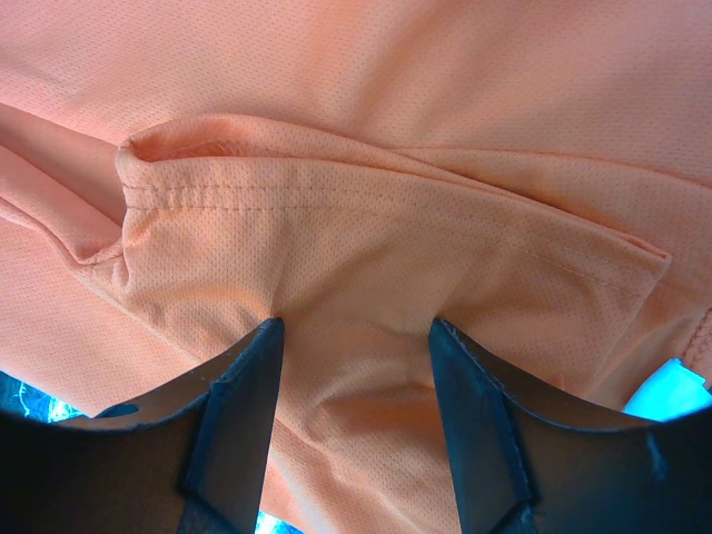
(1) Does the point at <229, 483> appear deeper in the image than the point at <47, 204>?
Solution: no
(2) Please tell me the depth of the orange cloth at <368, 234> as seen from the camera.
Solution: 13.9 cm
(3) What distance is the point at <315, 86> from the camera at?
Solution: 13.4 cm
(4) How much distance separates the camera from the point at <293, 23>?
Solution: 13.0 cm
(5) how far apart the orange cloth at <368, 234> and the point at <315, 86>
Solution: 4.9 cm
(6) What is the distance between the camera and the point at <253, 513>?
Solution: 10.9 cm
